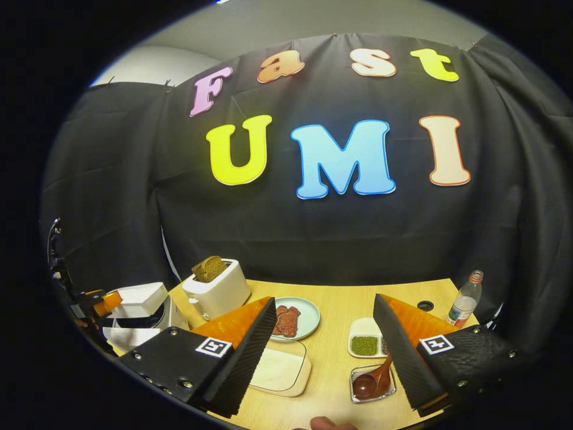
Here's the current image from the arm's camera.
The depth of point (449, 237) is 49.0 centimeters.
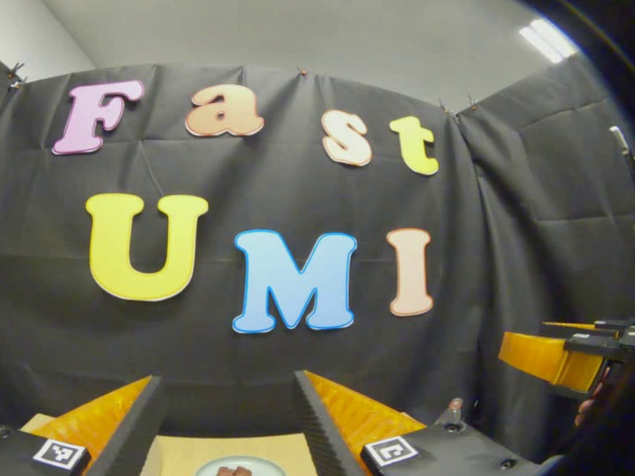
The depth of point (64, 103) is 63.2 centimeters.
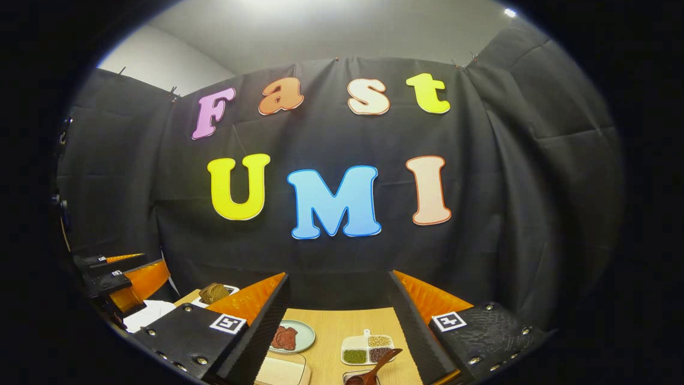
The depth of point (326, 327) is 52.2 centimeters.
